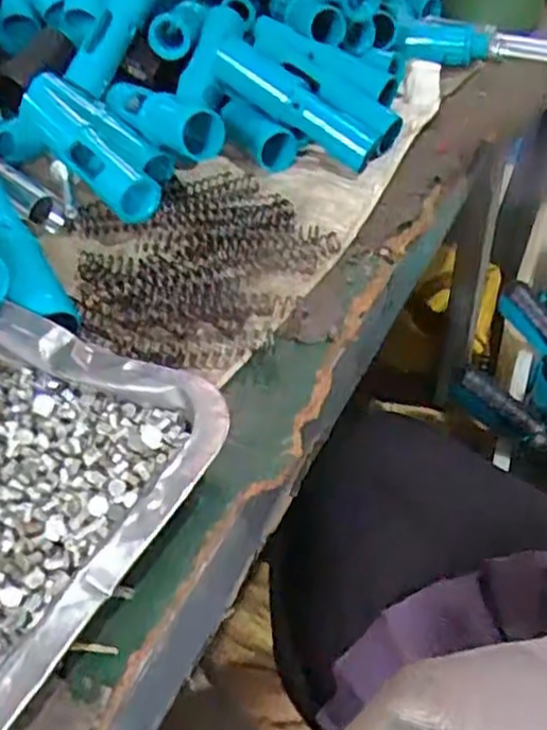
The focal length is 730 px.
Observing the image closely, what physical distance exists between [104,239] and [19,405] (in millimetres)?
147

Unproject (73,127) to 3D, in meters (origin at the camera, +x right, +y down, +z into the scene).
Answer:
(-0.121, -0.145, 0.450)

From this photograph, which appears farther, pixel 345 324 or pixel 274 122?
pixel 274 122

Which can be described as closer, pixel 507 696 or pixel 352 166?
pixel 507 696

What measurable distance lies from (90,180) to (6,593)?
0.26 meters

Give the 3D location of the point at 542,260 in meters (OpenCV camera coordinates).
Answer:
(0.425, -0.166, 1.130)

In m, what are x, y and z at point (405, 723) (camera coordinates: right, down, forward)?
(0.042, 0.115, 0.235)

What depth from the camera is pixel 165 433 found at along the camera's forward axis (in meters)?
0.30

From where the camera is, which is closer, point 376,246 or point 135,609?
point 135,609

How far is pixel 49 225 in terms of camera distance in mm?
444

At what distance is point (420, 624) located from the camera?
0.39 meters

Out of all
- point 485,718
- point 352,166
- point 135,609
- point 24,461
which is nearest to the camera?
point 485,718

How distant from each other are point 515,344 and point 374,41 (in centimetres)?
43.5

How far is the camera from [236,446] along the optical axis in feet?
1.04

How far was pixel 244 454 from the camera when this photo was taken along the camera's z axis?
1.037ft

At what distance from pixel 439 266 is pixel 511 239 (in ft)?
0.81

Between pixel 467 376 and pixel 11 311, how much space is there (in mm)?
443

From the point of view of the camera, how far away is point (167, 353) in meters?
0.36

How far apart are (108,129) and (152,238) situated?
11.3 cm

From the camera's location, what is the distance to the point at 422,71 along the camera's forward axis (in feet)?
1.89

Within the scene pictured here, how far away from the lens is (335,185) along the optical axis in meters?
0.47

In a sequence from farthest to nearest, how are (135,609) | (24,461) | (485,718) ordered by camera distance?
(24,461)
(135,609)
(485,718)

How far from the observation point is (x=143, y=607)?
269 mm
